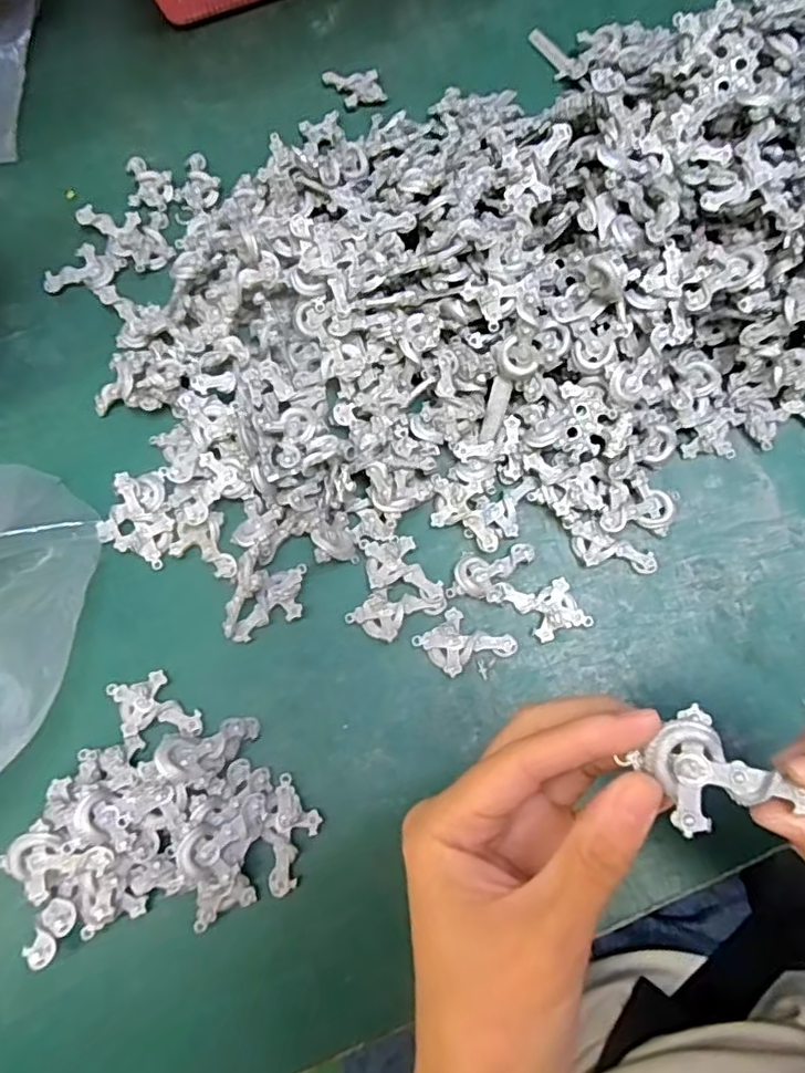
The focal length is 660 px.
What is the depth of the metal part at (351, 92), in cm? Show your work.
Edges: (324, 85), (380, 82)
True size ≈ 4.0 cm
Size in pixels = √((380 − 324)² + (85 − 82)²) = 56 px
Distance from the camera = focal length × true size ÷ size in pixels = 660 × 4.0 ÷ 56 = 47.1 cm
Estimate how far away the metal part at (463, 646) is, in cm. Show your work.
Edges: (452, 607), (506, 658)
True size ≈ 3.8 cm
Size in pixels = √((506 − 452)² + (658 − 607)²) = 74 px
Distance from the camera = focal length × true size ÷ size in pixels = 660 × 3.8 ÷ 74 = 33.9 cm
